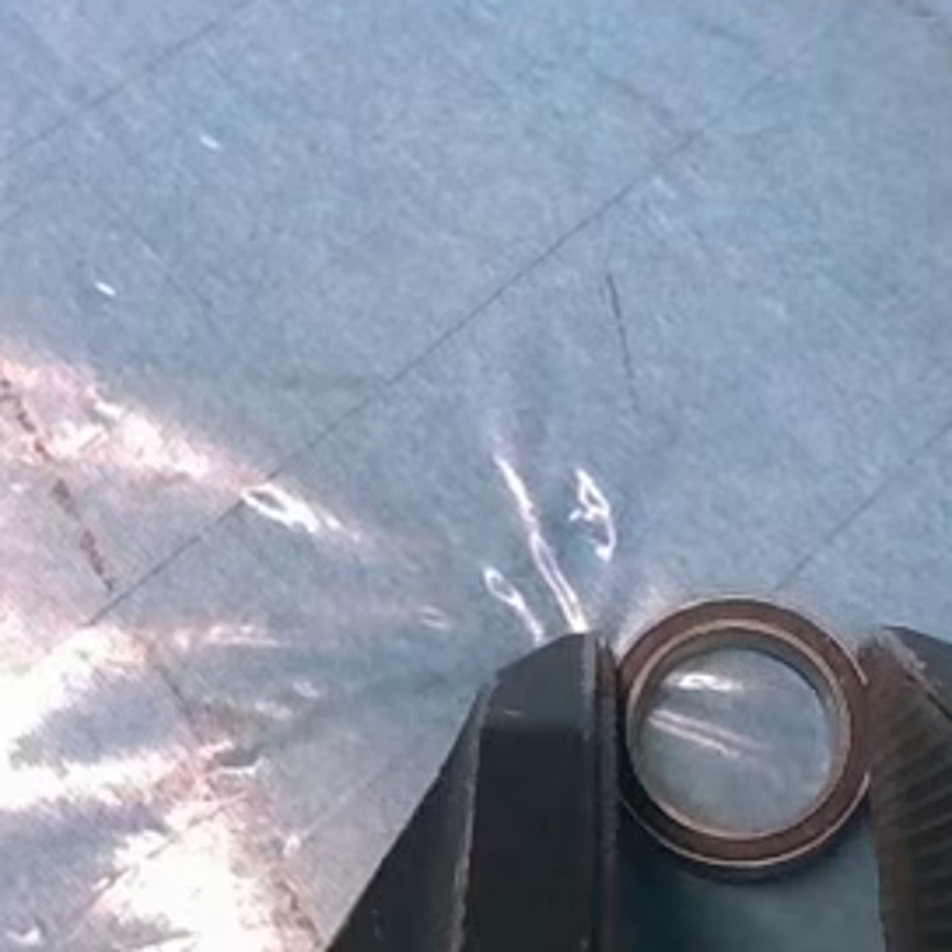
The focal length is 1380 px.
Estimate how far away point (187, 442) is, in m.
0.114
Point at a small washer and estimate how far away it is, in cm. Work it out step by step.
Position in the image: (736, 624)
Edges: (740, 599), (748, 875)
Size in pixels = √((748 − 740)² + (875 − 599)²) = 276 px
Physical size ≈ 2.1 cm
Depth = focal length × physical size / size in pixels = 1380 × 2.1 / 276 = 10.5 cm
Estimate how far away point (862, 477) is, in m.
0.117
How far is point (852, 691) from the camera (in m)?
0.107
